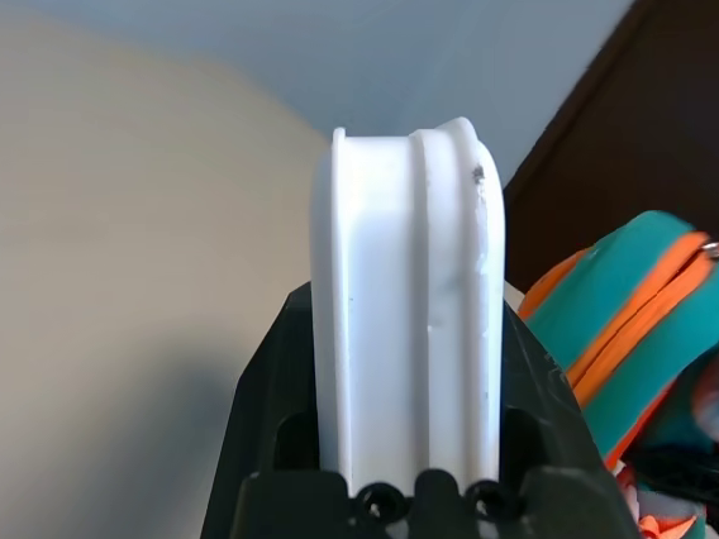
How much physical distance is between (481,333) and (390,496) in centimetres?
2.8

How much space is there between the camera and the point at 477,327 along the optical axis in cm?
7.8

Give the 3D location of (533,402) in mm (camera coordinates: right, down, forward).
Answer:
(29, 22, 82)

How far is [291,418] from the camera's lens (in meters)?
0.079

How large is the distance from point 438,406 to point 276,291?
0.415 metres

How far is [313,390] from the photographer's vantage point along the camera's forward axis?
85mm

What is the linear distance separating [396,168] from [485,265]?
2.1 cm

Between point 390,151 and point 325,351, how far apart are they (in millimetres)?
34

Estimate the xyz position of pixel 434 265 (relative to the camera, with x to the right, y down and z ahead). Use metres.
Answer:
(0.012, -0.001, 0.078)

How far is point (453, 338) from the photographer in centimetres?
7.8

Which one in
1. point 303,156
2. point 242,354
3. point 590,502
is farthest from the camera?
point 303,156

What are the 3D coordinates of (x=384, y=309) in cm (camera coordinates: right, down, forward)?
(0.4, 0.6, 7.9)

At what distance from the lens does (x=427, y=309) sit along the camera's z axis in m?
0.079

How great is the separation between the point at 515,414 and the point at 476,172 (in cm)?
4.0

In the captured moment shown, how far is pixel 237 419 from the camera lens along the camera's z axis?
8.0cm

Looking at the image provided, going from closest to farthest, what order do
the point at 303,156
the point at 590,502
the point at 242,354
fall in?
the point at 590,502, the point at 242,354, the point at 303,156

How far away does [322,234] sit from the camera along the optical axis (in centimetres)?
8.0

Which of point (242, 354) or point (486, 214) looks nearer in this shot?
point (486, 214)

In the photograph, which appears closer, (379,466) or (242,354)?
(379,466)

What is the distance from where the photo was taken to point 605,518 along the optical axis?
6.3cm

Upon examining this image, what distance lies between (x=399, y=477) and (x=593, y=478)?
27 mm

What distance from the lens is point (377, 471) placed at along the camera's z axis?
0.249 ft
